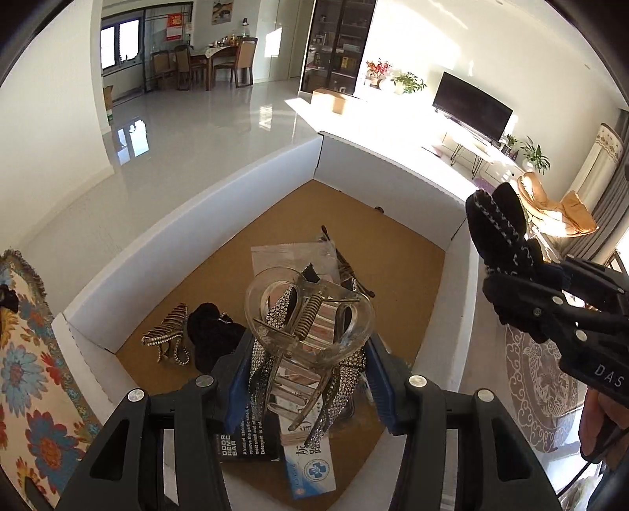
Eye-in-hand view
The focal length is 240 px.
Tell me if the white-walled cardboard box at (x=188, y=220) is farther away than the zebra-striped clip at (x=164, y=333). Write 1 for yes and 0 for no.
1
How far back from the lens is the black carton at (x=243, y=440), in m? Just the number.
0.165
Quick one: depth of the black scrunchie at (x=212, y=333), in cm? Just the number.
18.9
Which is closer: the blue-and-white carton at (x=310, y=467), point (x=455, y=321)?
blue-and-white carton at (x=310, y=467)
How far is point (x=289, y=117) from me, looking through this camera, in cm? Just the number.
218.6
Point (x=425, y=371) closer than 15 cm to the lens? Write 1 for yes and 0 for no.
0
